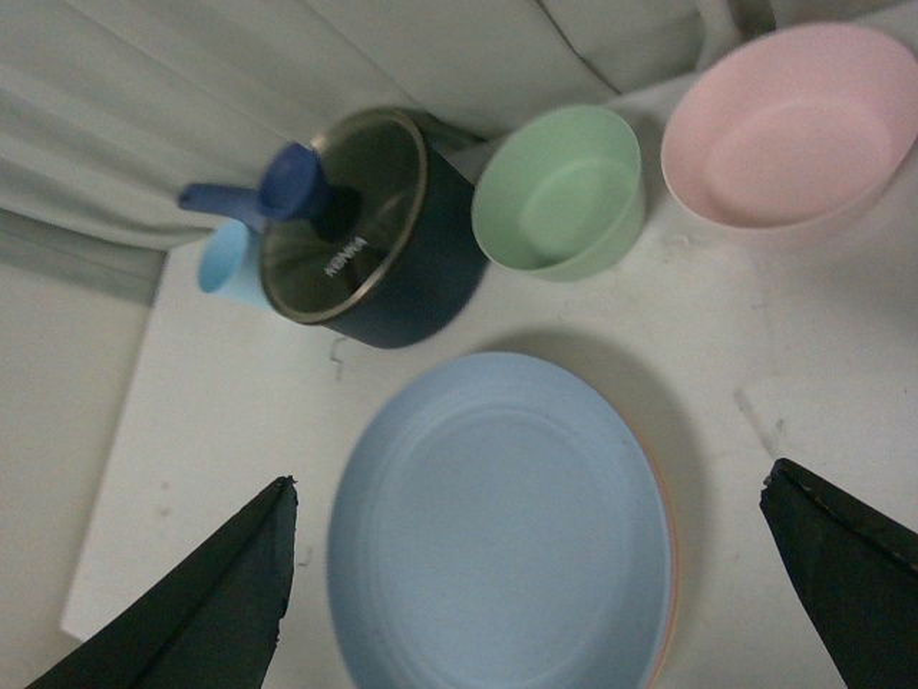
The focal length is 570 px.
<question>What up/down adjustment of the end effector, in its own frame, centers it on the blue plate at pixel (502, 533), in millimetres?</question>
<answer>down by 199 millimetres</answer>
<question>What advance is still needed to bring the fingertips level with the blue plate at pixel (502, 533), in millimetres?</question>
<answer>169 millimetres</answer>
